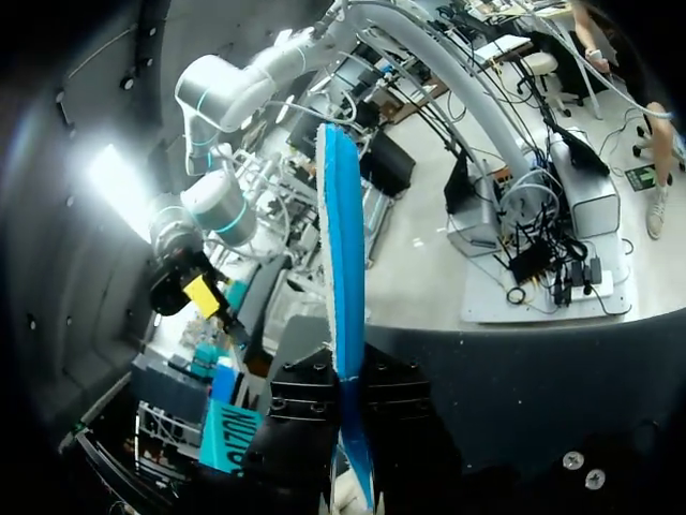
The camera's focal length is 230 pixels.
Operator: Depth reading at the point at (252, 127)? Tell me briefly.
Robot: Approximately 4.12 metres.
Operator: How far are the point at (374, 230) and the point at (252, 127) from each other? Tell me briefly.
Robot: approx 4.30 metres
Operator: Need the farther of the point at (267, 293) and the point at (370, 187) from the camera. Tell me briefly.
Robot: That would be the point at (370, 187).
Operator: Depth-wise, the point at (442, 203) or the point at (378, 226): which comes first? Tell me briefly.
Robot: The point at (442, 203) is the nearer one.
